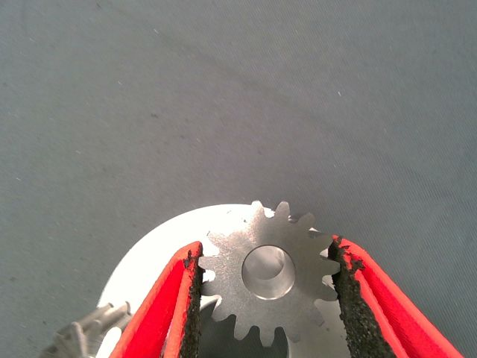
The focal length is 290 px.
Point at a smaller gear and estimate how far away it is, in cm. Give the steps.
Pixel: (268, 272)
Edge pixels: (212, 317), (326, 235)
Size in pixels = sqrt((326 - 212)^2 + (317 - 235)^2) = 140 px
Actual size ≈ 3.9 cm
Distance from the camera = focal length * actual size / size in pixels = 290 * 3.9 / 140 = 8.1 cm
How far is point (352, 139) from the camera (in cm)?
15.5
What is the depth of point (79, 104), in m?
0.156
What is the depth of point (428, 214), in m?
0.147
